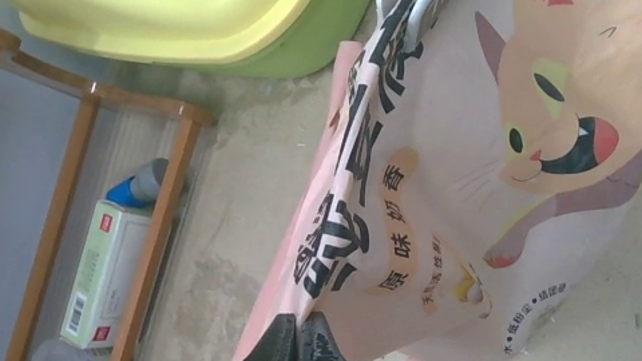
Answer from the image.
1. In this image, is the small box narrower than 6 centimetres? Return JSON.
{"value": true}
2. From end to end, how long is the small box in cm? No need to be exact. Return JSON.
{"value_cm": 11}
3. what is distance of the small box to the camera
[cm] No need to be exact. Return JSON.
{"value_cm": 39}
